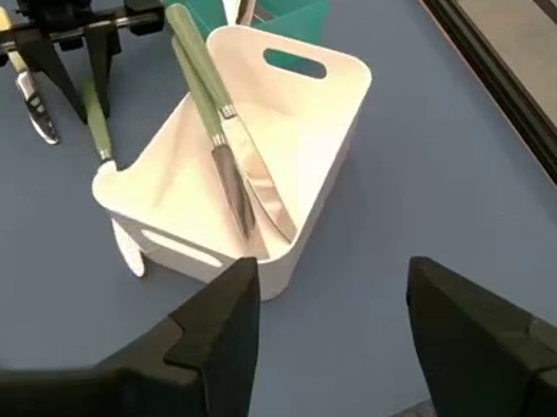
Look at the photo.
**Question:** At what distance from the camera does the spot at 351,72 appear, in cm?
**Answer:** Around 37.2 cm.

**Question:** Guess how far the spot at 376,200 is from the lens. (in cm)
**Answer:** It's about 39.3 cm away.

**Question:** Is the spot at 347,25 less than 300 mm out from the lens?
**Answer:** No.

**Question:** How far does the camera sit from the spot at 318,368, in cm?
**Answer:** 31.7 cm or so.

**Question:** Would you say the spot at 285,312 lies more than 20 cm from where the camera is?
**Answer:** Yes.

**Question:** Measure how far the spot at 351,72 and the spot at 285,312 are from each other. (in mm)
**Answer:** About 194 mm apart.

